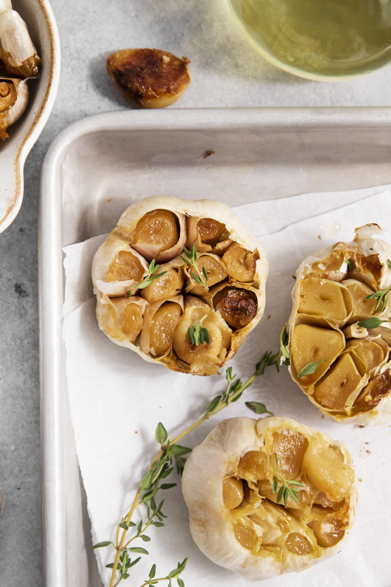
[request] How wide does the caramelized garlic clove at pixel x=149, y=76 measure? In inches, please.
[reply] Around 0.8 inches, I'd say.
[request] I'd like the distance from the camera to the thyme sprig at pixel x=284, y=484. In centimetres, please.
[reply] About 24.9 centimetres.
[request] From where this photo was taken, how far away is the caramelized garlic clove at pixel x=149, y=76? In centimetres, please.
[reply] I'd estimate 27.7 centimetres.
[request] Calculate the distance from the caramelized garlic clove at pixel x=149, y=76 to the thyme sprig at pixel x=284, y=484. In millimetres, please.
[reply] It's about 134 millimetres.
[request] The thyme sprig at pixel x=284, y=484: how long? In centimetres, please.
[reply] close to 1.6 centimetres
